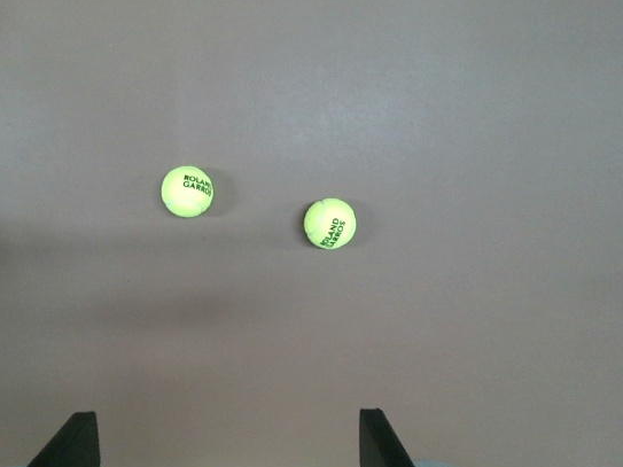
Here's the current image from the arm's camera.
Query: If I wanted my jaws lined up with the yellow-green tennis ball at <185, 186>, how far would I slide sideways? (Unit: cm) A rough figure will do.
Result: left: 8 centimeters
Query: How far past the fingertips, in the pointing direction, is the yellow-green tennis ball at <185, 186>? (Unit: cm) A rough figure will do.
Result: approximately 42 centimeters
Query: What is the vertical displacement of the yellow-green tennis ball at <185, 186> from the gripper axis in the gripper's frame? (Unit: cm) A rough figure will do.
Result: up: 10 centimeters
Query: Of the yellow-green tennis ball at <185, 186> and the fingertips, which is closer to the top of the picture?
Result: the yellow-green tennis ball at <185, 186>
